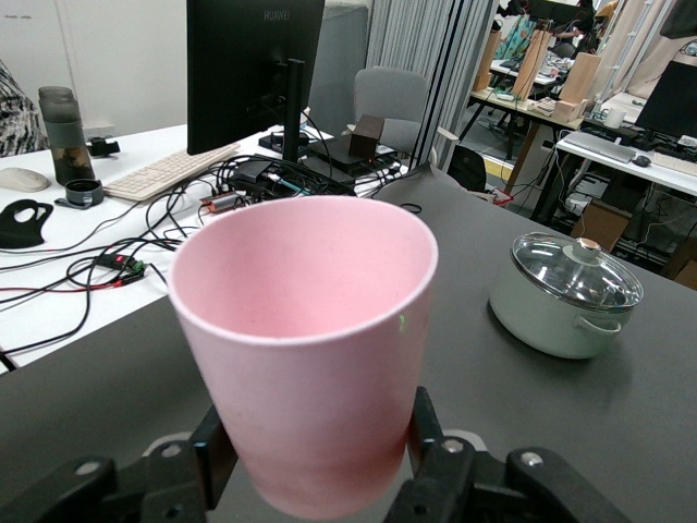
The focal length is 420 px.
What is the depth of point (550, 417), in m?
0.667
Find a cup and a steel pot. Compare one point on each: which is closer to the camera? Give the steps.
Cup: pixel (301, 294), depth ≈ 15.8 cm
Steel pot: pixel (562, 294), depth ≈ 69.7 cm
Compare the depths: 15.8 < 69.7
Closer to the camera: cup
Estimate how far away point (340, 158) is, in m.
1.254
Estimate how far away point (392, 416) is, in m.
0.112
